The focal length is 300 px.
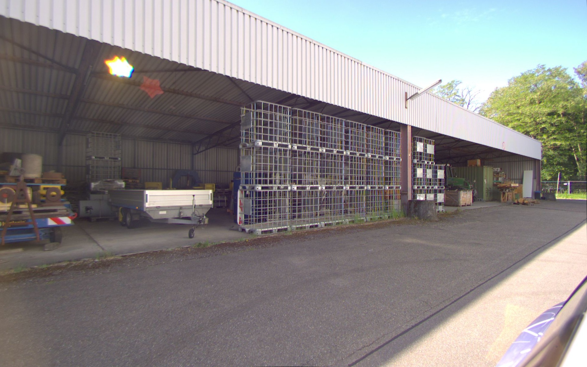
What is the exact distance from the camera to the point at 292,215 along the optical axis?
1047cm

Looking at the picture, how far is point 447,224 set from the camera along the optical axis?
1073cm

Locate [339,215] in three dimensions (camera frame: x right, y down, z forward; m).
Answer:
(1.69, 1.17, 10.30)

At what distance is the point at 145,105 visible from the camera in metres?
14.1

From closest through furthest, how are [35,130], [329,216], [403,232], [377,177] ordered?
[403,232]
[329,216]
[377,177]
[35,130]

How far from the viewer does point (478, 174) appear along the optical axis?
82.6 ft

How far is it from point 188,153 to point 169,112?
6778mm

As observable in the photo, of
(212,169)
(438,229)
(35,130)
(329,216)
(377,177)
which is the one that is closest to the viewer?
(438,229)

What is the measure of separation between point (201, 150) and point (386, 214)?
14.8 m

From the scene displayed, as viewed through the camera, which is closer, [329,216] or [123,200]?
[123,200]

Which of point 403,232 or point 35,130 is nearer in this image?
point 403,232

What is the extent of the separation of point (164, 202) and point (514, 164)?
36.5m

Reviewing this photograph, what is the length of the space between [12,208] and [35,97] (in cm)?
971

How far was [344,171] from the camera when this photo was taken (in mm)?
11700

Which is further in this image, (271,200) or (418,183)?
(418,183)

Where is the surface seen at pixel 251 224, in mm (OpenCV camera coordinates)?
(-1101, 1252, 8795)

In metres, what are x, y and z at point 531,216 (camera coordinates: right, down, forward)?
(10.64, 1.56, 13.37)

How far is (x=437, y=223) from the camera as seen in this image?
10902 mm

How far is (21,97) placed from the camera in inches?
483

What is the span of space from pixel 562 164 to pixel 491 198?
2073cm

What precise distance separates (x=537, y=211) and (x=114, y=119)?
2254 centimetres

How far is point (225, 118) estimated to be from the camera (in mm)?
16762

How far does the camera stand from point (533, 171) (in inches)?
1218
